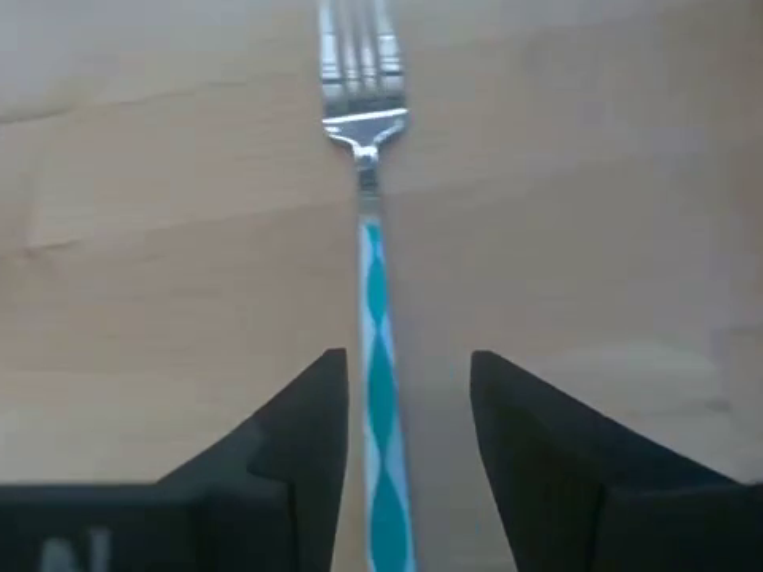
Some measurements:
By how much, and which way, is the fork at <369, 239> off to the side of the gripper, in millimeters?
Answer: Left 11 mm.
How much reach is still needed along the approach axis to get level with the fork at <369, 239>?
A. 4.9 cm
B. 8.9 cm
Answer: A. 4.9 cm
